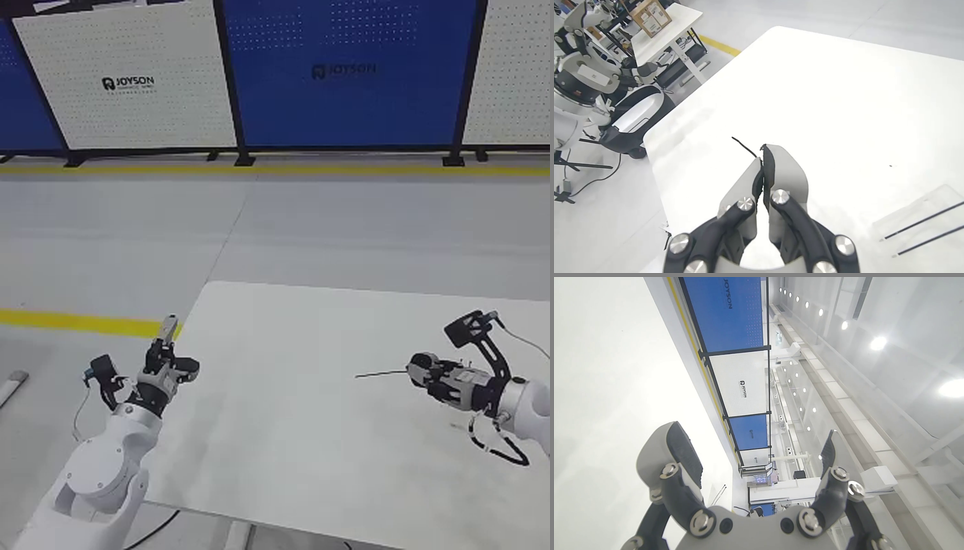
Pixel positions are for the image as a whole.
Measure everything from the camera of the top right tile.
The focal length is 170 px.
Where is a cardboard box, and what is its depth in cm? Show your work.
Position in the image: (649, 13)
Opposite edges: (634, 21), (658, 1)
Apparent size = sqrt((658 - 634)^2 + (21 - 1)^2) = 31 px
Actual size ≈ 22.7 cm
Depth = focal length * actual size / apparent size = 170 * 22.7 / 31 = 124.5 cm
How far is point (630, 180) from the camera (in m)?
1.618
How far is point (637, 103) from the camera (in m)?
1.467
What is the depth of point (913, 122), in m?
0.262
